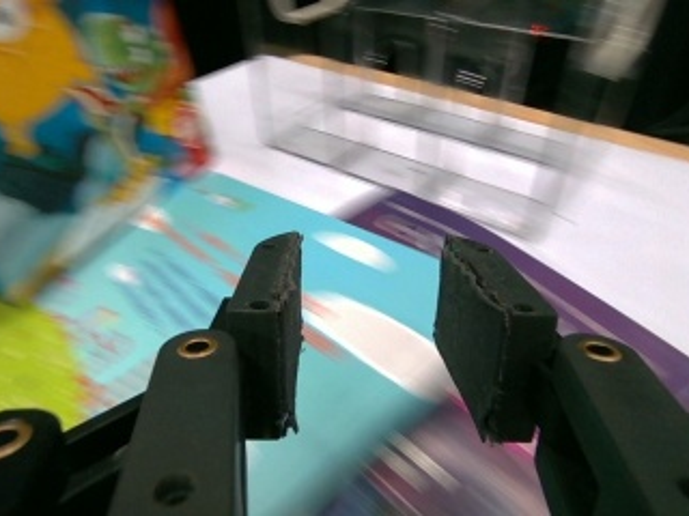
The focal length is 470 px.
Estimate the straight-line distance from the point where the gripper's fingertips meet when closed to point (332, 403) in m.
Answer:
0.06

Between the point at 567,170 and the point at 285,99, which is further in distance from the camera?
the point at 285,99

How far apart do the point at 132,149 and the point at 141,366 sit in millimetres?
164

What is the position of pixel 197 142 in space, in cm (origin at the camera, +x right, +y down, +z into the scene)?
(-10.9, -8.5, 34.2)

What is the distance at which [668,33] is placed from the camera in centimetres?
134.1

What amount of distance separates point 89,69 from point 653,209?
0.37m

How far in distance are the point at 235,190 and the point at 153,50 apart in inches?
4.07

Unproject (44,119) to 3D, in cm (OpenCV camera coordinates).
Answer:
(-16.0, -7.4, 24.4)

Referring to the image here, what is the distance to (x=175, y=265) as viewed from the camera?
240 millimetres

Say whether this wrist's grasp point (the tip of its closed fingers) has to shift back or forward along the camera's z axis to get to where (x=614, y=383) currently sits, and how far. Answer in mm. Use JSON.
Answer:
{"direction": "back", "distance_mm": 50}

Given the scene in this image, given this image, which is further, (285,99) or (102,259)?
(285,99)

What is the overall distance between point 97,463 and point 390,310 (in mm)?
130

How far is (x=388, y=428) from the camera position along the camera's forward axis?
143 millimetres

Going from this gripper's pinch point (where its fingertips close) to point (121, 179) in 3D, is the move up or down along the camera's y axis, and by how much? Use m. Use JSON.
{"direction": "up", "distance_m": 0.056}

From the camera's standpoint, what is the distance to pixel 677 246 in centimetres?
29.5

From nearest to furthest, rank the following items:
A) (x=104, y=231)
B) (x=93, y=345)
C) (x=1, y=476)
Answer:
1. (x=1, y=476)
2. (x=93, y=345)
3. (x=104, y=231)

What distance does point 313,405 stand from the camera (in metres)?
0.15

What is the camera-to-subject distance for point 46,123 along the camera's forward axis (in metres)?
0.24

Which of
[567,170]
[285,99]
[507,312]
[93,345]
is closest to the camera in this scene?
[507,312]

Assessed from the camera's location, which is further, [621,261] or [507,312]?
[621,261]

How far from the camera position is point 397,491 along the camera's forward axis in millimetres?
141

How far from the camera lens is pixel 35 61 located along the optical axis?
0.23 m

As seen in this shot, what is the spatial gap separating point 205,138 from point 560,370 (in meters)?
0.33

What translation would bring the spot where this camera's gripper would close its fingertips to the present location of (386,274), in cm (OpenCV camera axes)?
(1.2, 0.0, 8.8)

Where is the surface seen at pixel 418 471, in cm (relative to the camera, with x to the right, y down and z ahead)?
(2.3, 6.7, 14.6)

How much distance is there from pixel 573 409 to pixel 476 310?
0.02m

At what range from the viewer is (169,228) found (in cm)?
27.3
